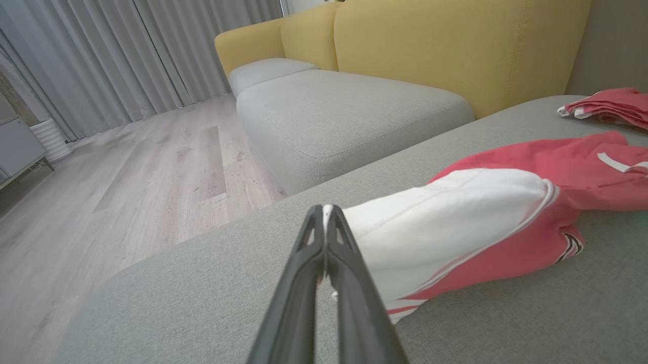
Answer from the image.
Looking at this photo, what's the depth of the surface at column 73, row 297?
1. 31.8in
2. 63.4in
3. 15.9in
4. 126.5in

1. 31.8in

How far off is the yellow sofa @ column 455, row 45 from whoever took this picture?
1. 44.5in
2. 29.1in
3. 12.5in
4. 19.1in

2. 29.1in

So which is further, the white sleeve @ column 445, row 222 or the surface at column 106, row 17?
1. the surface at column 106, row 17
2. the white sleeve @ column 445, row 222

1. the surface at column 106, row 17

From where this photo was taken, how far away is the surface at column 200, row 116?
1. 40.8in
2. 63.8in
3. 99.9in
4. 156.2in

3. 99.9in

